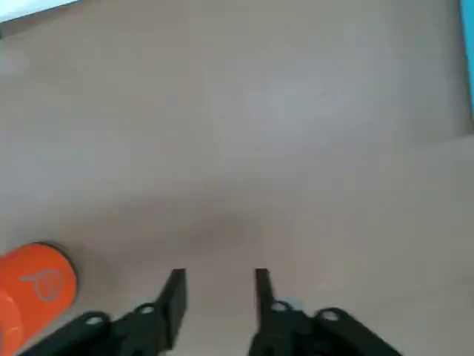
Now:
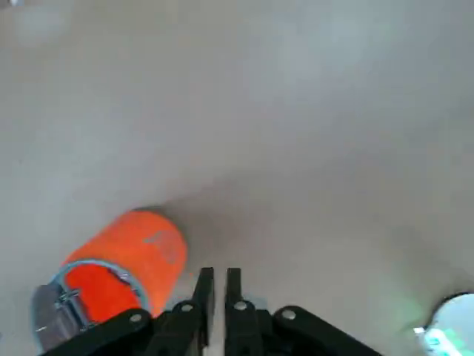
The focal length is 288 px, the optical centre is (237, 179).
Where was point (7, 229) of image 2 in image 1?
out of view
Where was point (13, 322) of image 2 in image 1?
out of view
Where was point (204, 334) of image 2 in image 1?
on the gripper
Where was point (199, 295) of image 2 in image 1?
on the gripper
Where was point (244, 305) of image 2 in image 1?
on the gripper
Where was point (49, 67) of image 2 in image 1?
out of view
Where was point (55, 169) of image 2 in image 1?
out of view
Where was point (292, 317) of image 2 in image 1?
on the gripper
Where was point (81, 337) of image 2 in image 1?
on the gripper
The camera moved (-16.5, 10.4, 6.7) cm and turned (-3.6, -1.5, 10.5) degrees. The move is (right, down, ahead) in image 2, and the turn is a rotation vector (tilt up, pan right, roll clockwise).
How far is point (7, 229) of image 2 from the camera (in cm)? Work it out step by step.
Match in image 1: out of view, so can't triangulate
Depth ≈ 63.8 cm
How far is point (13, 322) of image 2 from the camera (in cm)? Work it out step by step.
Match in image 1: out of view, so can't triangulate
Depth ≈ 70.1 cm
